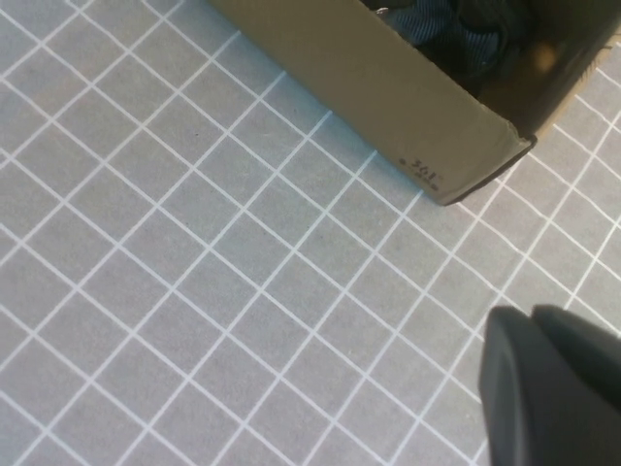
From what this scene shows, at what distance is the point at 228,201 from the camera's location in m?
0.43

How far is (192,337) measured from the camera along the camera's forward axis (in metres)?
0.40

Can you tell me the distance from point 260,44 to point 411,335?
254mm

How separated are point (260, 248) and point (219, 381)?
98mm

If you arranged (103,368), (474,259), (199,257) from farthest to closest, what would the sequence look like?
(474,259)
(199,257)
(103,368)

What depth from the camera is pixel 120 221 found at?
0.41 metres

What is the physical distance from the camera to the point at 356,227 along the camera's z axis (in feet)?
1.47

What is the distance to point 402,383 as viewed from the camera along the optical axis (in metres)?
0.42

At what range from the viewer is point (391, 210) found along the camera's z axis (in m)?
0.46

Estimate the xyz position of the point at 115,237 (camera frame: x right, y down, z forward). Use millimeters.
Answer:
(-130, -2, 409)

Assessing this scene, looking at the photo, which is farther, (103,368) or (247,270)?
(247,270)

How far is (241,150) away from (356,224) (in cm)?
10.5

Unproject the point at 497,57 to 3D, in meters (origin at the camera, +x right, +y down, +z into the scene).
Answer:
(0.154, -0.144, 0.466)

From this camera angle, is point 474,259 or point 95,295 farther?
point 474,259

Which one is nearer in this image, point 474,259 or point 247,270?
point 247,270

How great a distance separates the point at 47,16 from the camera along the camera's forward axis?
0.44 metres

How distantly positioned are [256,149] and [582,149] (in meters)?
0.28

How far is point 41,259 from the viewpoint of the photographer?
1.298 ft

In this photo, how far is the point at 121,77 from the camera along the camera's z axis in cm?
44.1

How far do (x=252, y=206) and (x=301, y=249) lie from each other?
0.05 metres

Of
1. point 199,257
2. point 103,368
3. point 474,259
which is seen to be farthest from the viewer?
point 474,259

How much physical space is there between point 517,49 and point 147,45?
0.30 metres

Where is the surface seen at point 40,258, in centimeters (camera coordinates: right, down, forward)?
(-17.6, 1.3, 39.6)
